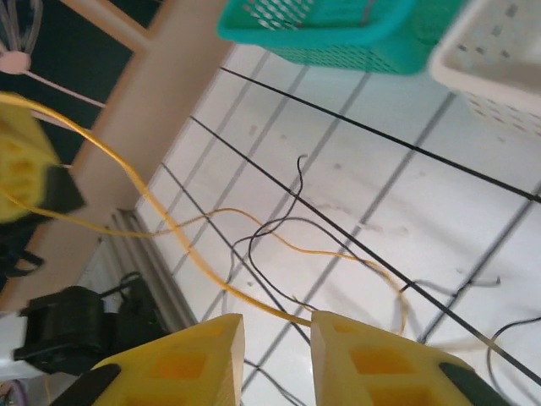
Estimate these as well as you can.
Carrying the white basket at (487, 59) to the teal basket at (370, 35) means a horizontal move to the left in the frame.
Gripper direction (vertical, image) to get closer to the white basket at (487, 59): up.
